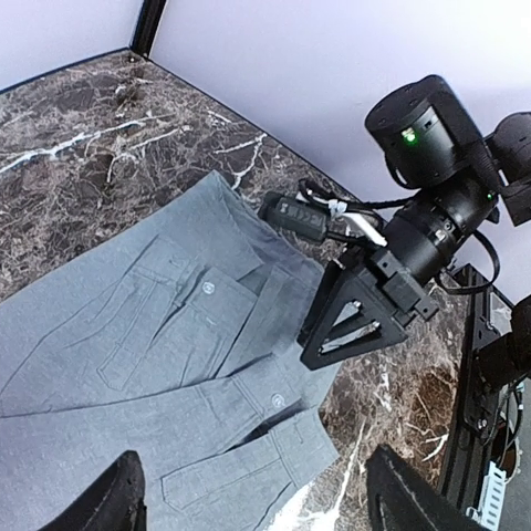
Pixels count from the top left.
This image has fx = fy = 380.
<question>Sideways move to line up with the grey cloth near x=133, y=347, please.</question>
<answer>About 9cm to the left.</answer>
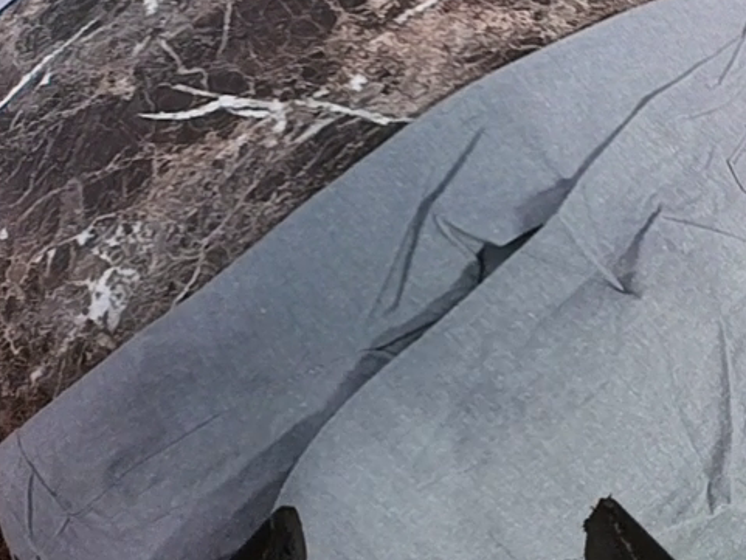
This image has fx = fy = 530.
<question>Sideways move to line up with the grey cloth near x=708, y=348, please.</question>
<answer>About 12cm to the right.</answer>
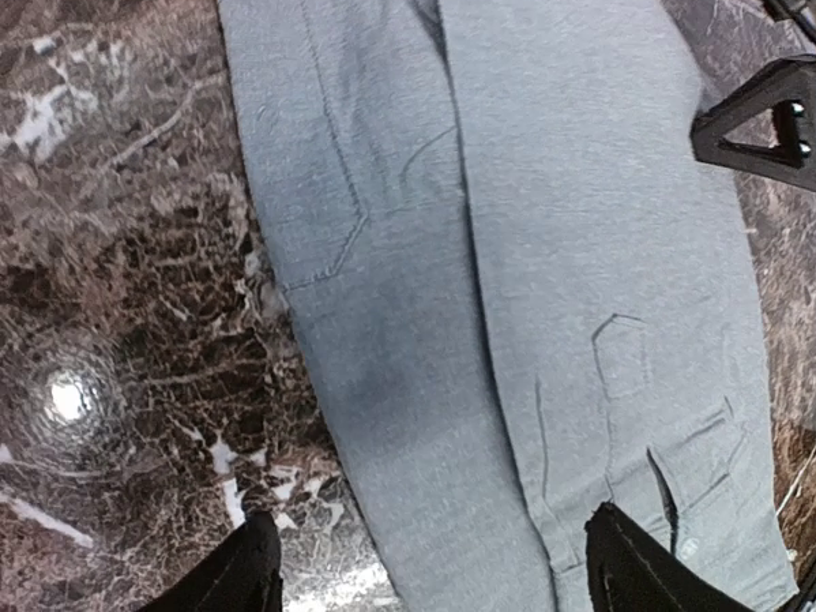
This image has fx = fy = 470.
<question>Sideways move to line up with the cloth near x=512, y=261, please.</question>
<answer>About 3cm to the right.</answer>
